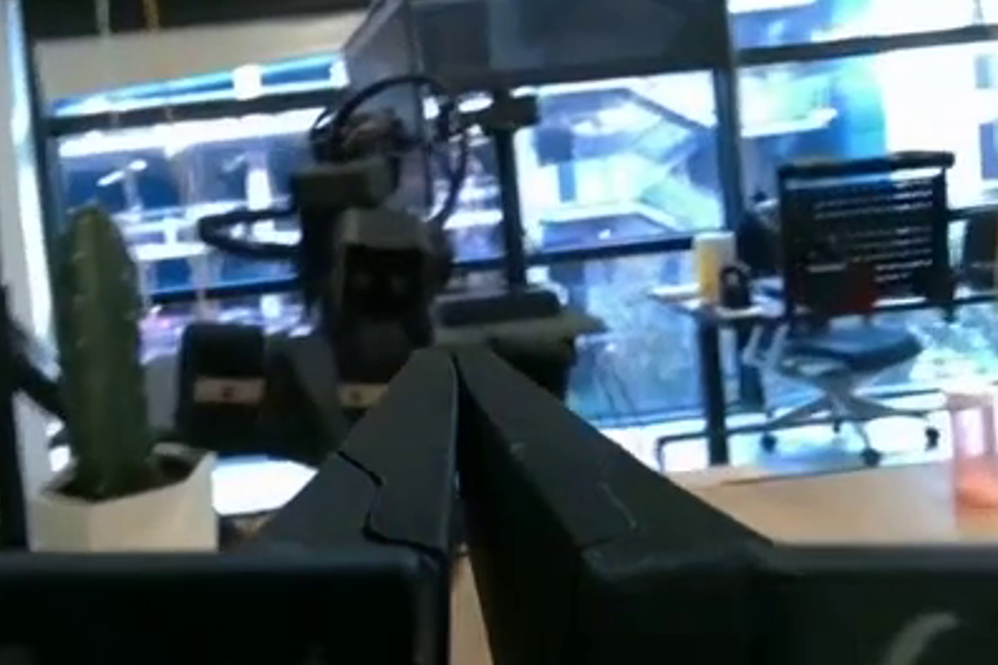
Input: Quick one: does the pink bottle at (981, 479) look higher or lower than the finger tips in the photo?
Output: lower
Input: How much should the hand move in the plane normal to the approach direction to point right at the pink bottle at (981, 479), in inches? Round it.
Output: 12 inches to the right / 8 inches down
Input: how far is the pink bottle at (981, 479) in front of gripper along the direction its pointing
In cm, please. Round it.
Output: approx. 26 centimeters
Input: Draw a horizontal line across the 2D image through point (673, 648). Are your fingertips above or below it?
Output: above
